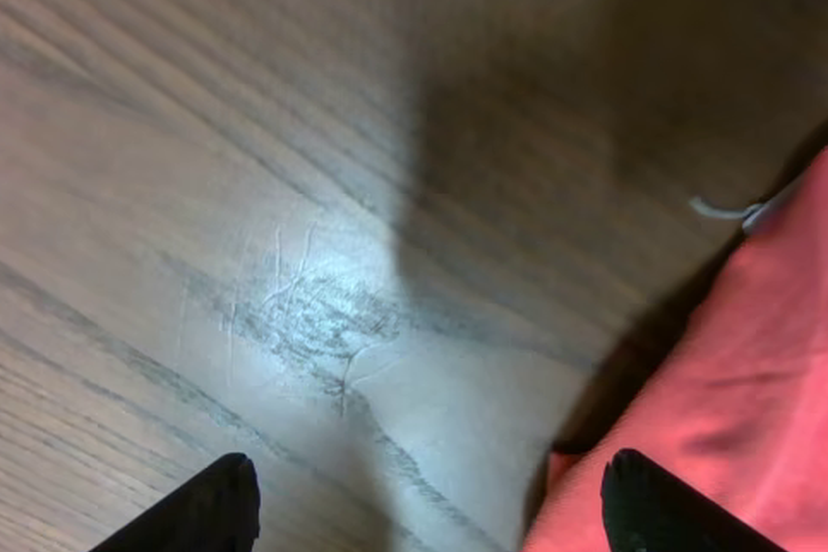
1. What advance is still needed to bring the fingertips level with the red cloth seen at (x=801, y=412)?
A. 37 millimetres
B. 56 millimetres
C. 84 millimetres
B.
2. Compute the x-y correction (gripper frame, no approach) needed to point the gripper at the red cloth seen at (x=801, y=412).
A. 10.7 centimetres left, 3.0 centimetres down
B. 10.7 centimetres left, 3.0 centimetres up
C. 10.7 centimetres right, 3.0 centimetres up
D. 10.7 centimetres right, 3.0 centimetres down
D.
